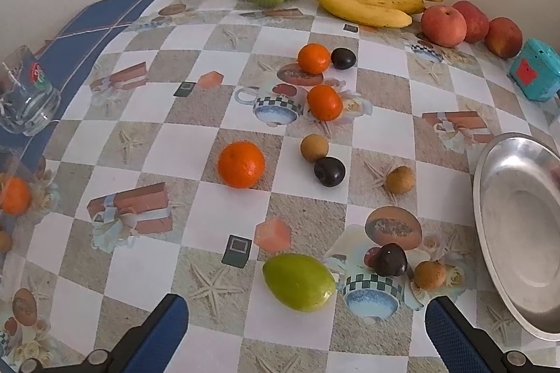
What gripper opening do I need for the green mango located at <298, 281>?
A. 3.4 centimetres
B. 2.3 centimetres
C. 5.0 centimetres
C
Estimate the camera's range to the green mango located at <298, 281>.
A. 41.3 centimetres
B. 8.8 centimetres
C. 19.1 centimetres
D. 4.1 centimetres
C
Please report the distance between the lens and the table located at <369, 369>.
A. 9.5 centimetres
B. 84.3 centimetres
C. 40.7 centimetres
D. 19.7 centimetres
D
